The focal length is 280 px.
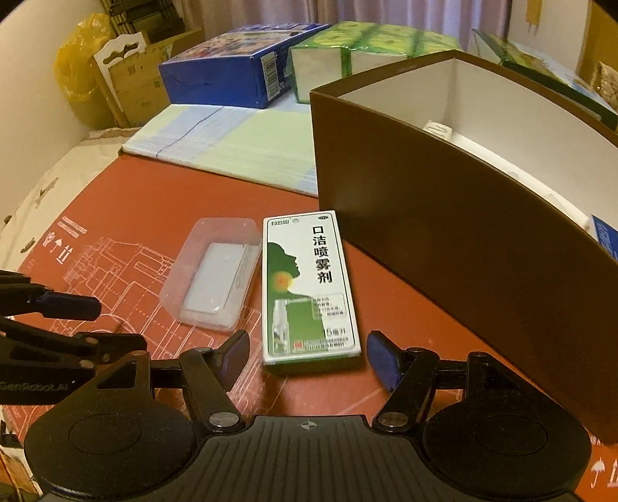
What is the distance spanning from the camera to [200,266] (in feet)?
0.753

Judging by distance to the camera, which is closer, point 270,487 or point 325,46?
point 270,487

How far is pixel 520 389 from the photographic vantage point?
0.058 metres

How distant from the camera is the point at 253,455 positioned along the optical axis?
0.153 ft

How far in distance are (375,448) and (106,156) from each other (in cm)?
133.8

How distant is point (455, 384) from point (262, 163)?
0.288 m

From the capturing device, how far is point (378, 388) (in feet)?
0.551

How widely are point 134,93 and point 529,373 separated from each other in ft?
4.751

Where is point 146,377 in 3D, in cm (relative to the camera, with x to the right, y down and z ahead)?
(-4.6, 3.1, 6.9)

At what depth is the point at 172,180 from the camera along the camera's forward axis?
12.23 inches

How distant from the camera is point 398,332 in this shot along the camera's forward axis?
0.188 meters

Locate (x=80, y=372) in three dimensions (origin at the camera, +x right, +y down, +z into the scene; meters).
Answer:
(-0.099, 0.046, 0.091)

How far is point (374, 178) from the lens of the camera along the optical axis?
0.535ft

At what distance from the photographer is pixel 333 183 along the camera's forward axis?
0.646ft

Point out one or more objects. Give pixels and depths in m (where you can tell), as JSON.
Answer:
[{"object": "clear tray", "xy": [213, 270]}, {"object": "brown box", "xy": [444, 232], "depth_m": 0.147}, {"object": "red sheet", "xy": [155, 201], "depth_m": 0.292}, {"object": "green-and-white carton", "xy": [309, 286], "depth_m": 0.180}]

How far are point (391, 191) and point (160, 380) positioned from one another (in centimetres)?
14.9

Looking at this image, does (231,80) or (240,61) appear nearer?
(240,61)

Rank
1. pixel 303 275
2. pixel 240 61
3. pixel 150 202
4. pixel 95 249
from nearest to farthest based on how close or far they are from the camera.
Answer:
pixel 303 275 → pixel 95 249 → pixel 150 202 → pixel 240 61
